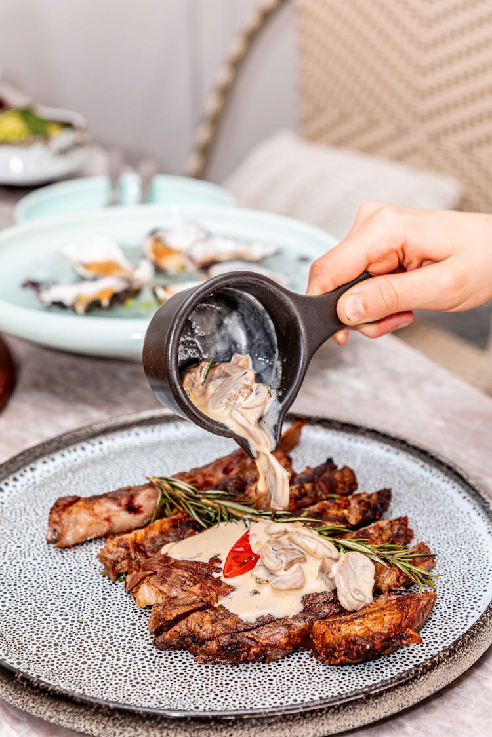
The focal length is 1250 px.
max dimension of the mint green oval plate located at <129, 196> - 225 mm
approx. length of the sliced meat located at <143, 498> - 165 mm
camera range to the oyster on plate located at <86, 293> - 971 mm
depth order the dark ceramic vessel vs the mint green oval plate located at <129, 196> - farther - the mint green oval plate
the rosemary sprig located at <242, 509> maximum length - 184 mm
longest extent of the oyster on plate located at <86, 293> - 90 mm
